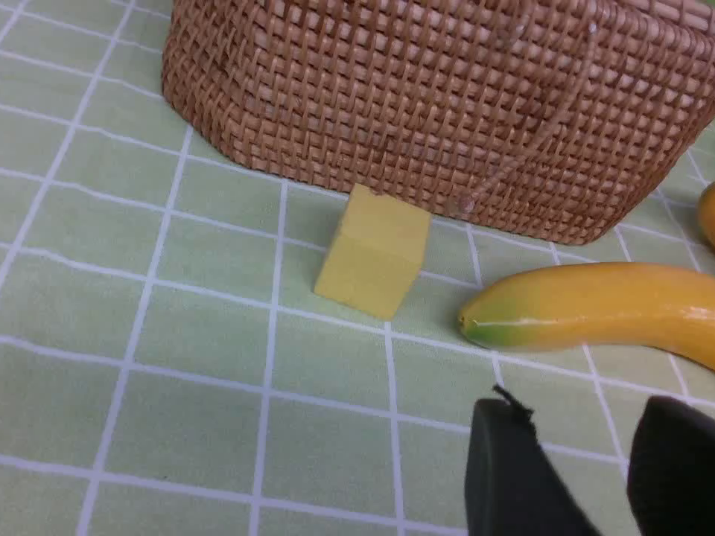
**Question:** In this photo, does the banana at [618, 308] lie less than 700 millimetres from the point the shot was taken from? Yes or no?
**Answer:** Yes

**Question:** The banana at [618, 308] from the point at [158, 308], distance, in mm? Roughly is fine. Just the number.
**Answer:** 197

**Question:** is the camera less than 210 millimetres away from the point at [439, 196]
Yes or no?
**Answer:** No

**Question:** How far off is the point at [80, 441] from whoever took this picture, in mm? Roughly is fine. Just the number.
**Answer:** 202

**Question:** how far away is the point at [410, 330] from the camera in this shot
Give it in mm. Roughly is fine. Just the number.
**Answer:** 286

**Question:** Does the point at [158, 308] lie farther from the camera than the point at [515, 487]? Yes or no?
**Answer:** Yes

**Question:** Range to the point at [371, 100], in mm? Roughly is fine. Just the number.
**Answer:** 302

**Question:** i need the depth for the point at [596, 489]
Give it in mm. Roughly is fine. Just the number.
**Answer:** 263

